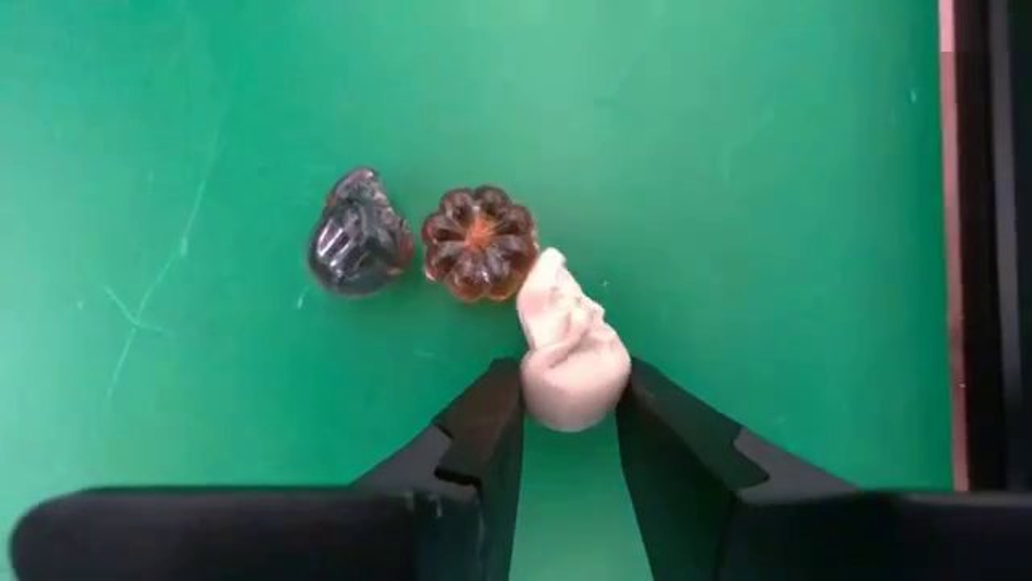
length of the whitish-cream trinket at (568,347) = 3 centimetres.
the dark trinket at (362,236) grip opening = 2 centimetres.
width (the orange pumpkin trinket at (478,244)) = 2 centimetres.
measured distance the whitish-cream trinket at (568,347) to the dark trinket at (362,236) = 4 centimetres.
